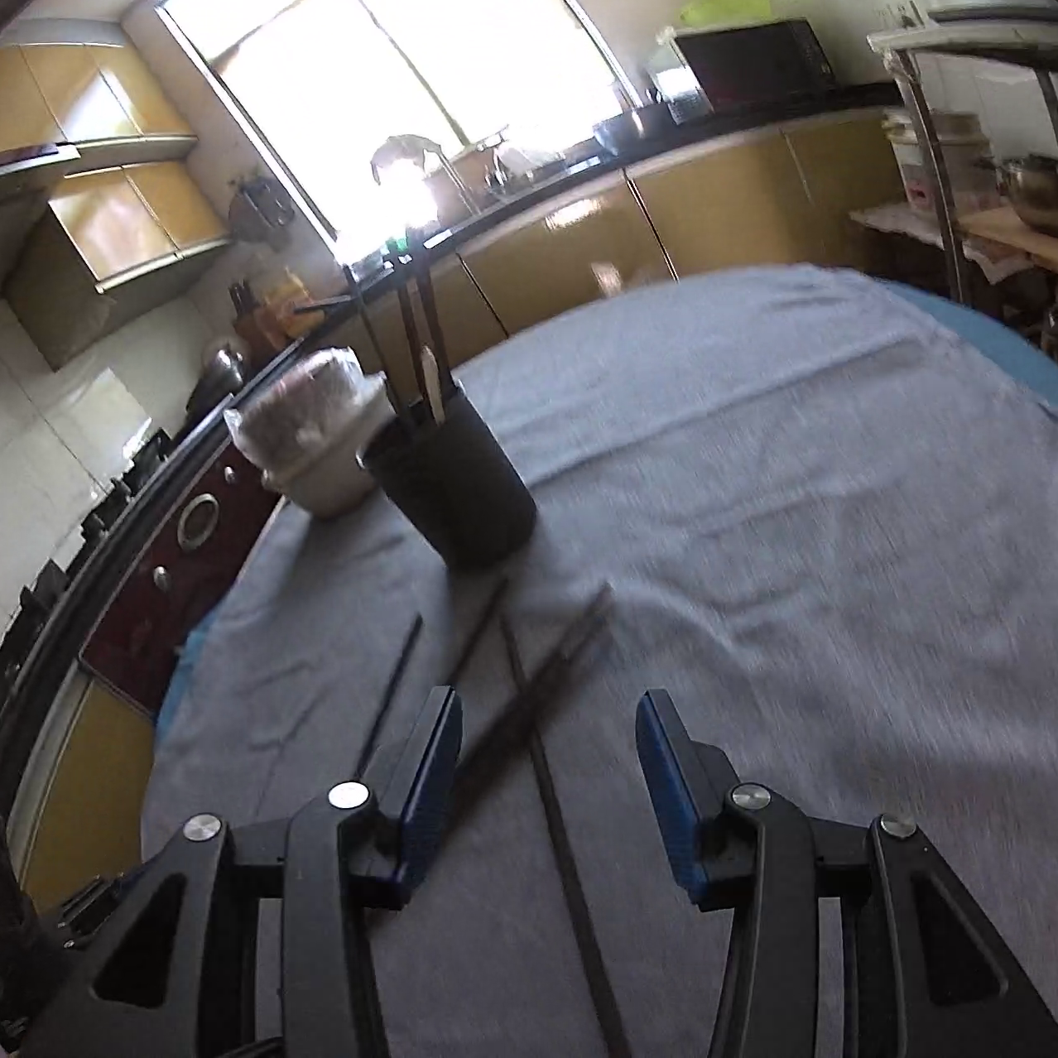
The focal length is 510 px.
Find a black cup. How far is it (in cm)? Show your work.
Location: (449, 477)
Opposite edges: (406, 518), (502, 450)
Apparent span = √((502 − 406)² + (518 − 450)²) = 118 px
True span ≈ 7.3 cm
Depth = focal length × true span / apparent span = 510 × 7.3 / 118 = 31.6 cm
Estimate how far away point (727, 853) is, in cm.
6.9
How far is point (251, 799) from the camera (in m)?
0.29
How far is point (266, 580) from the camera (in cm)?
53.0
